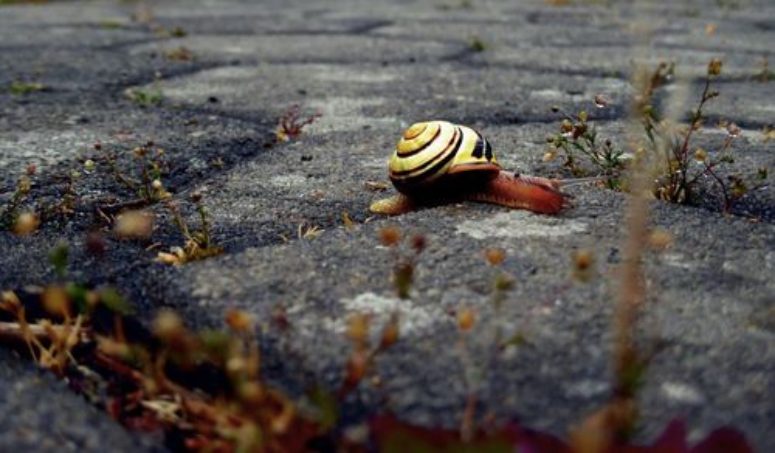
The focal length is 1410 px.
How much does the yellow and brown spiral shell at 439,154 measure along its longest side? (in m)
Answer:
Around 0.020 metres, longest side.
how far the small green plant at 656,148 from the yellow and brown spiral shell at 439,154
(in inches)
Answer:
roughly 1.7 inches
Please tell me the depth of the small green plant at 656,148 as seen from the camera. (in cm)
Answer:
Somewhere near 28.1 centimetres.
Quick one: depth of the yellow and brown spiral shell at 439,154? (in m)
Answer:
Looks like 0.286 metres.
